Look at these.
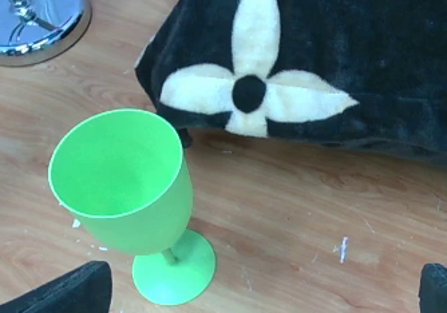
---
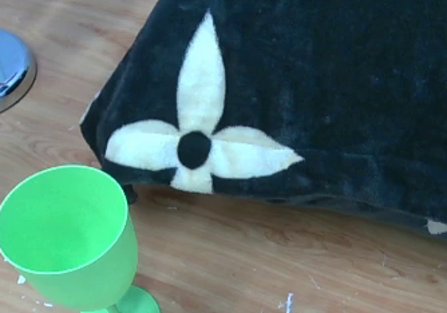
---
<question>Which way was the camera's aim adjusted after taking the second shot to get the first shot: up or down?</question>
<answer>down</answer>
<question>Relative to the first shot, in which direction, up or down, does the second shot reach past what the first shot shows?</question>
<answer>up</answer>
